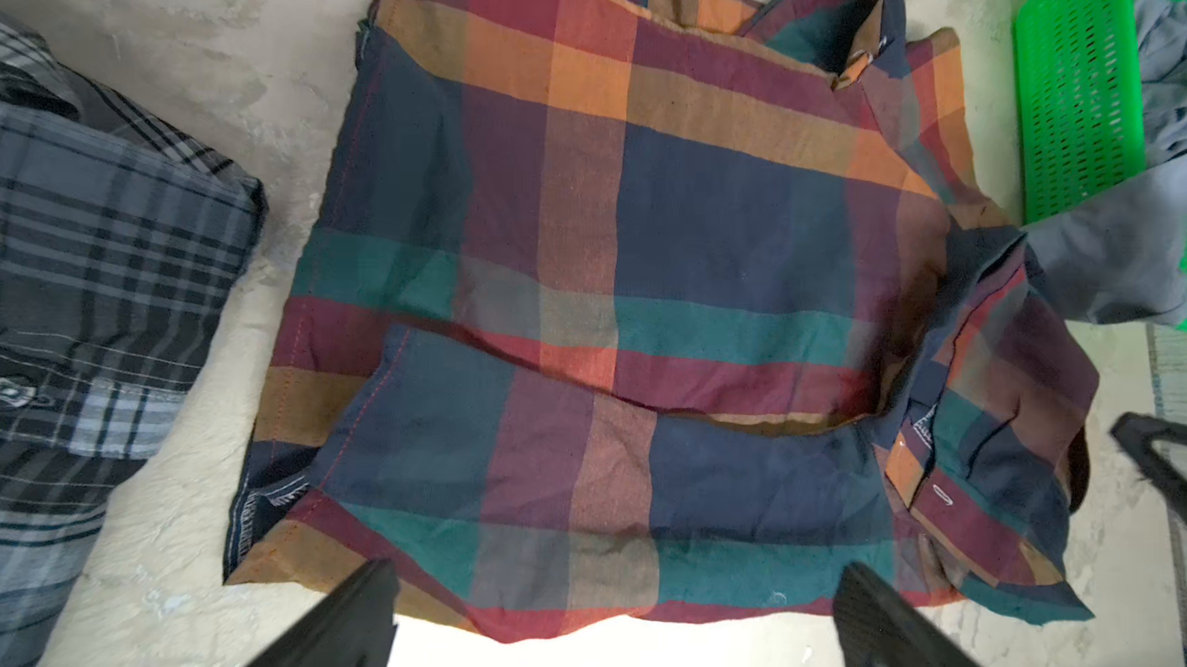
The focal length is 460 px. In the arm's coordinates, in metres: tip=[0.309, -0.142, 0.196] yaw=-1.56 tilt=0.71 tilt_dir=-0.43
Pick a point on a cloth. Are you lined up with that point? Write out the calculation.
Cloth: pixel (683, 247)
Going straight down, the gripper lands at: (505, 482)
Offset right in the picture ≈ 0.115 m
Offset up in the picture ≈ 0.134 m
Picture right, in the arm's axes = (cos(yaw), sin(yaw)) = (cos(-1.56), sin(-1.56)) = (0.011, -1.000)
Picture up, in the arm's axes = (-sin(yaw), cos(yaw)) = (1.000, 0.011)
Move = offset right × picture right + offset up × picture up = 0.115 × (0.011, -1.000) + 0.134 × (1.000, 0.011) = (0.135, -0.114) m
New position = tip + move = (0.309, -0.142) + (0.135, -0.114) = (0.444, -0.256) m
Length of the move = √(0.135² + (-0.114)²) = 0.177 m
Lined up (within 0.02 m)? 0.177 ≥ 0.02, so no
